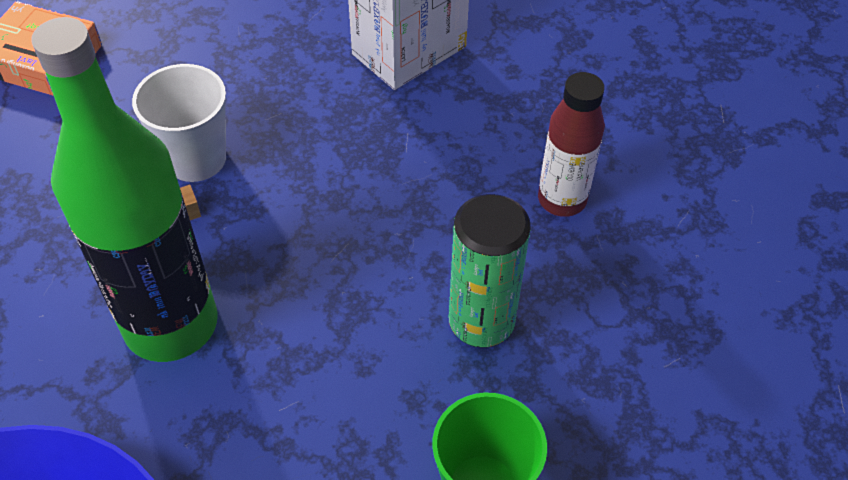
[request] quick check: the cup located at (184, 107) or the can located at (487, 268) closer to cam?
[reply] The can
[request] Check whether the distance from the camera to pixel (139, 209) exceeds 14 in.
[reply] Yes
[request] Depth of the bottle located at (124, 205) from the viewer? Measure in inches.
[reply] 24.0 in
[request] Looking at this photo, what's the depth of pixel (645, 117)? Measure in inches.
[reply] 36.1 in
